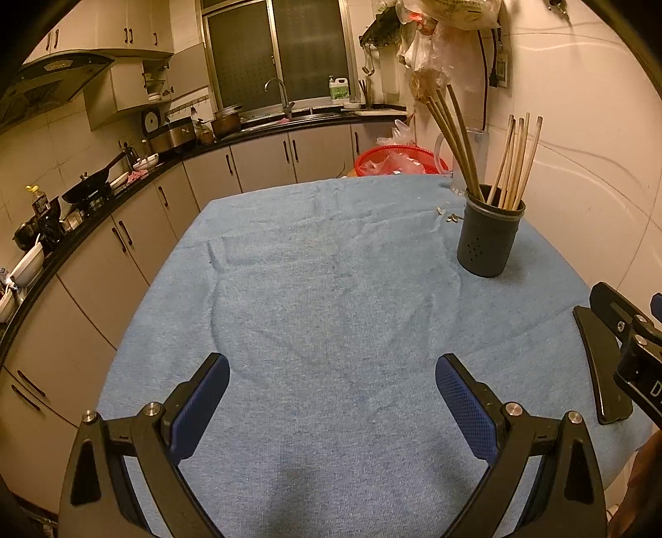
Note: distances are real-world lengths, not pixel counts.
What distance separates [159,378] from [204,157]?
154.3 centimetres

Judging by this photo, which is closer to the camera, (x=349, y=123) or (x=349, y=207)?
(x=349, y=207)

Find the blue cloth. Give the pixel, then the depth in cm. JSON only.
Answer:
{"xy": [322, 289], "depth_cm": 30.1}

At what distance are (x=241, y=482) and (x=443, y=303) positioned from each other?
26.6 cm

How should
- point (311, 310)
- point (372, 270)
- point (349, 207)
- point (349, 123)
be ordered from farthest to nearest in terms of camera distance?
point (349, 123), point (349, 207), point (372, 270), point (311, 310)

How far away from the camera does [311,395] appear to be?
20.3 cm

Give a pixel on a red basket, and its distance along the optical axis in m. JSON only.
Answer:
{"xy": [393, 161], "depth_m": 0.696}

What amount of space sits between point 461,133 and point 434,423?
28.3 centimetres

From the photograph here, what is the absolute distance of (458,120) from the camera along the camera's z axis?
0.649 feet

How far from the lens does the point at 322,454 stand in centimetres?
16.3

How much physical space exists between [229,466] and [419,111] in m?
1.437

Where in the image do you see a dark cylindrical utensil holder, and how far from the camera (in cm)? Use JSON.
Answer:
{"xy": [488, 238], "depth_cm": 25.4}

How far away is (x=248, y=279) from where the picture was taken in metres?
0.330

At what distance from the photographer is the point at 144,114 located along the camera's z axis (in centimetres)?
120.5

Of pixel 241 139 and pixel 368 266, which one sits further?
pixel 241 139

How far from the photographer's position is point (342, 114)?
4.263 feet

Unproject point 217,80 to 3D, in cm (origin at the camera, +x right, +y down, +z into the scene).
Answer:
(-91.8, -165.7, 140.7)

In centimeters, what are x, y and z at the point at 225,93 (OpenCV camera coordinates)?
(-85.6, -154.9, 150.4)

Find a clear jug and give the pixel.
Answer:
[480,160]

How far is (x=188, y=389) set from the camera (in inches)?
3.00

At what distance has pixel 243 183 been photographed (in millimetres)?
1470
